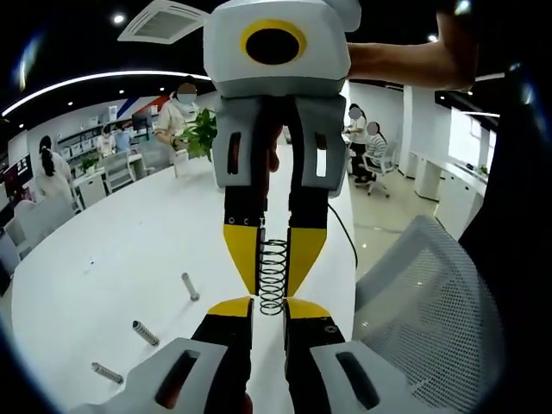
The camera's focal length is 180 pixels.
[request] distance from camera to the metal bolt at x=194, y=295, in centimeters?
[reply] Approximately 25.6 cm
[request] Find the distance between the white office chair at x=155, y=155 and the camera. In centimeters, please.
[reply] Approximately 213.5 cm
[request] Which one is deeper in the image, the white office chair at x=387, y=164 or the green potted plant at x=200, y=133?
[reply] The white office chair
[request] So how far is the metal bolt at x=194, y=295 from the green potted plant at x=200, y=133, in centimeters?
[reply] Approximately 62.1 cm
